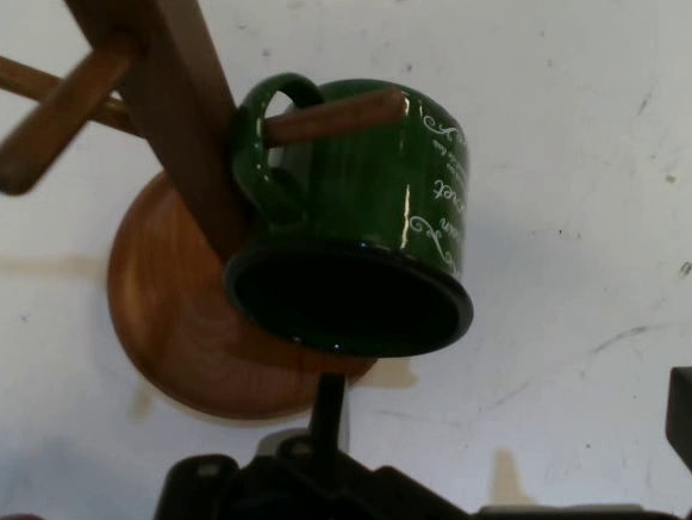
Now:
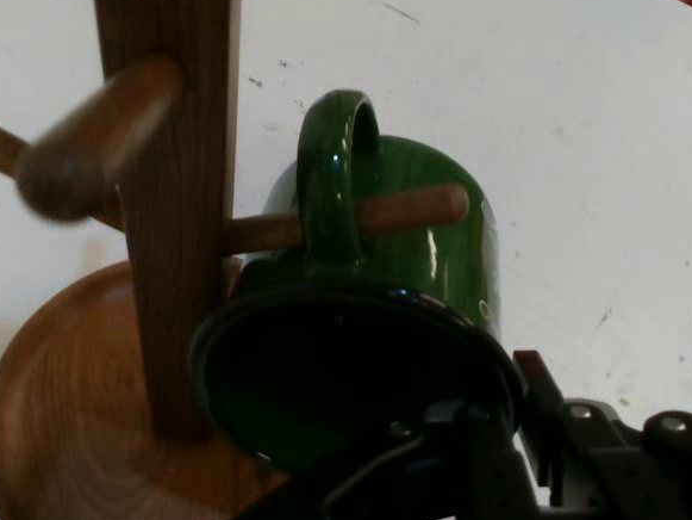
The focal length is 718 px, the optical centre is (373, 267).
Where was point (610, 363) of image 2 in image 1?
[653, 146]
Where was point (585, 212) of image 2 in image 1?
[613, 2]
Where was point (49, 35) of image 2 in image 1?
out of view
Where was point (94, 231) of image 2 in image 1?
hidden
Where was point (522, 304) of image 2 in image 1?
[560, 112]
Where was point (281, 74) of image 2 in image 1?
out of view
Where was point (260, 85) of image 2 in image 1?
out of view
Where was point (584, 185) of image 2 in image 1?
out of view
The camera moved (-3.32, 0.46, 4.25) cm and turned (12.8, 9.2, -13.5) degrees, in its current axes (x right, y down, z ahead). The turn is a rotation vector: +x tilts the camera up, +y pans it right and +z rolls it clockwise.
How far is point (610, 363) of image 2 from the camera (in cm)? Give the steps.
In image 1: (653, 146)
Lens distortion: small
Corrected for the turn = (653, 146) rotated by (-12.8, -9.2, 13.5) degrees = (528, 360)
Shift in x = 528 - 610 = -82 px
Pixels from centre = 528 - 373 = 155 px
Depth = (focal length · move right - pixels from centre · move ahead) / shift = (718 · (-3.32) - 155 · 4.25) / (-82) = (-2383.76 - 658.75) / (-82) = -3042.51 / (-82) = 37.1 cm
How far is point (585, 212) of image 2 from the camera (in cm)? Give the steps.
In image 1: (613, 2)
Lens distortion: small
Corrected for the turn = (613, 2) rotated by (-12.8, -9.2, 13.5) degrees = (515, 223)
Shift in x = 515 - 585 = -70 px
Pixels from centre = 515 - 373 = 142 px
Depth = (focal length · move right - pixels from centre · move ahead) / shift = (718 · (-3.32) - 142 · 4.25) / (-70) = (-2383.76 - 603.5) / (-70) = -2987.26 / (-70) = 42.7 cm
